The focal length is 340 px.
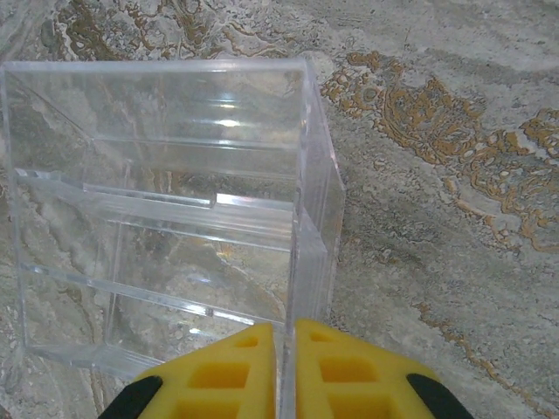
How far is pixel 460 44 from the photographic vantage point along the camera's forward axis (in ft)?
0.408

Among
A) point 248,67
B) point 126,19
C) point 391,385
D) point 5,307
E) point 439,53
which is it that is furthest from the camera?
point 5,307

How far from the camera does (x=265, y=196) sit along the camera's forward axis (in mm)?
146

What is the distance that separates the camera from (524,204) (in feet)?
0.385

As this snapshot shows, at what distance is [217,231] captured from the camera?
0.500 ft

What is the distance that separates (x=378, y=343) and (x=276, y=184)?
7.5cm

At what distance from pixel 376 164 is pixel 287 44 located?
0.211 feet

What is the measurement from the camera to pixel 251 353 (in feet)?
0.239

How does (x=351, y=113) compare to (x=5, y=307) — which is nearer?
(x=351, y=113)

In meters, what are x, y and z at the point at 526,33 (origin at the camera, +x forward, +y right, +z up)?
(0.118, 0.086, 0.062)

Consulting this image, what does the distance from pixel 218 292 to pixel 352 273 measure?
0.060 meters

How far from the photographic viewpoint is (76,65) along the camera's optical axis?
0.178 meters

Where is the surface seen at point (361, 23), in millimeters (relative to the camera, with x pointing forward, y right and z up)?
(135, 32, 75)

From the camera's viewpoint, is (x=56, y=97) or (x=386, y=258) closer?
(x=386, y=258)

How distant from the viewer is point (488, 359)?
0.392 feet

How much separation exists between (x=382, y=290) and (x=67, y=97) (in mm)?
186

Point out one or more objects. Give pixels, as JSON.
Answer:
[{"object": "clear plastic tray", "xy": [175, 218]}]

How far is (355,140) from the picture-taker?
13.5 cm
